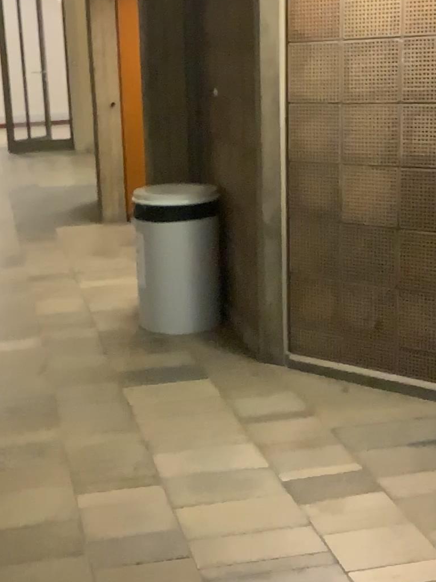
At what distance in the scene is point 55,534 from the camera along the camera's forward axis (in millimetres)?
2884

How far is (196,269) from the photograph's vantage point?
15.4ft

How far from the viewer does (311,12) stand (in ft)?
12.3

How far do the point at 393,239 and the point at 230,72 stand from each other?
1.32 m

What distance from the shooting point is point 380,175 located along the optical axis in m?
3.77

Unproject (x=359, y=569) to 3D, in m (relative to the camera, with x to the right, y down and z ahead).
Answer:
(0.40, 0.79, 2.71)

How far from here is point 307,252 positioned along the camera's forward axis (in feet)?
13.4

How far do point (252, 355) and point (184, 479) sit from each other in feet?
4.17

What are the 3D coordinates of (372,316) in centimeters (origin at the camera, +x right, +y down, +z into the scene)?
(65, 11, 397)

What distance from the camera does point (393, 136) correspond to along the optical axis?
12.1ft

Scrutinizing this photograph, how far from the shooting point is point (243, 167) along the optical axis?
14.7 ft

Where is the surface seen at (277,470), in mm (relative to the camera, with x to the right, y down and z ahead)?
(207, 630, 3300)

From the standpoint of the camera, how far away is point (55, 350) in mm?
4488

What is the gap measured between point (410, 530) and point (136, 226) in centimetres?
229

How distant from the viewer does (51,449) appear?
346 centimetres
